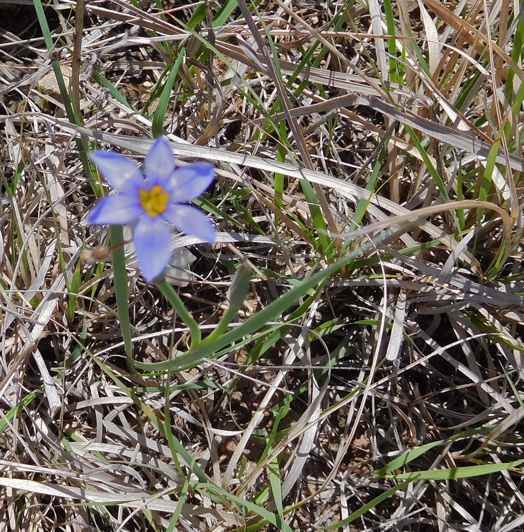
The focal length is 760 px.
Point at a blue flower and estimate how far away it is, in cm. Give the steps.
Pixel: (153, 202)
Endpoints: (114, 152), (211, 242)
Size in pixels = sqrt((211 - 114)**2 + (242 - 152)**2) = 132 px
Real size ~ 2.3 cm
Depth = focal length * real size / size in pixels = 760 * 2.3 / 132 = 13.2 cm
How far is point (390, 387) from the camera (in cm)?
21.4
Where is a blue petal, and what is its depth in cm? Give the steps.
Pixel: (152, 246)
Endpoints: (149, 216), (152, 280)
Size in pixels = sqrt((152 - 149)**2 + (280 - 216)**2) = 64 px
Real size ~ 1.1 cm
Depth = focal length * real size / size in pixels = 760 * 1.1 / 64 = 13.1 cm
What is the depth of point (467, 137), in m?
0.202
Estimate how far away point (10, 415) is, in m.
0.199
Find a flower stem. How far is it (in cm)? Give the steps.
Pixel: (122, 290)
Endpoints: (114, 225), (130, 372)
Size in pixels = sqrt((130 - 114)**2 + (372 - 225)**2) = 148 px
Real size ~ 3.1 cm
Depth = focal length * real size / size in pixels = 760 * 3.1 / 148 = 15.9 cm
